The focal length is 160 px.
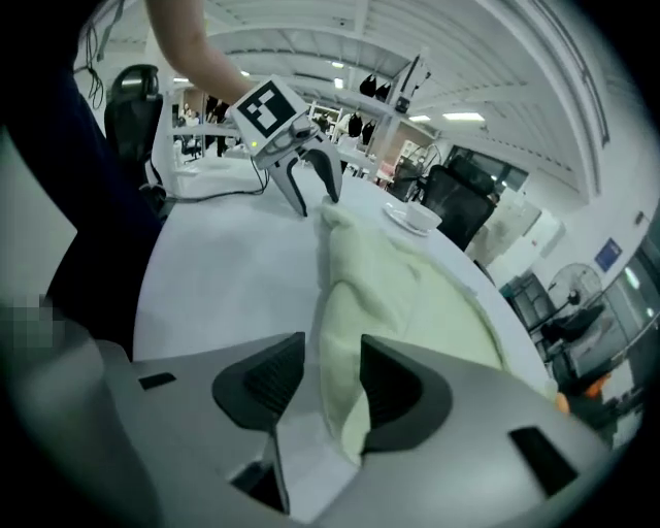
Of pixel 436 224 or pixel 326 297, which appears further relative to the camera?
pixel 436 224

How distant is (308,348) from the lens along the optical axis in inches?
4.95

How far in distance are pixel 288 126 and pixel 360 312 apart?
23.6 centimetres

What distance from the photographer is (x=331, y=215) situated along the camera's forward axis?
248 mm

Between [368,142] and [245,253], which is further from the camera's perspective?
[368,142]

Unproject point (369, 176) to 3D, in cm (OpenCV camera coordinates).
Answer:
(27.7, -61.5, 104.7)

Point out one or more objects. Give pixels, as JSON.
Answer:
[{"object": "towel", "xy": [391, 288]}]

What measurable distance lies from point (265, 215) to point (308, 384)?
0.242 meters

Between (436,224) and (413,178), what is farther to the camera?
(413,178)

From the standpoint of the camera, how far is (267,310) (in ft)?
0.454

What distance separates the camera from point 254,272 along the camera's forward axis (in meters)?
0.162

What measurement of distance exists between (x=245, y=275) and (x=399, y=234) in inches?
12.32

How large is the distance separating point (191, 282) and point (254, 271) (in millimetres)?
70

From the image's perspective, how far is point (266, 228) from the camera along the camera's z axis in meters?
0.219

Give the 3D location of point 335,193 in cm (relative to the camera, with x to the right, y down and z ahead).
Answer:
(0.6, -11.0, 24.3)

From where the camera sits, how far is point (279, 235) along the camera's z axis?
21.7 centimetres

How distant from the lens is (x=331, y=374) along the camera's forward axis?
0.354ft

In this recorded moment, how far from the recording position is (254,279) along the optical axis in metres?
0.156
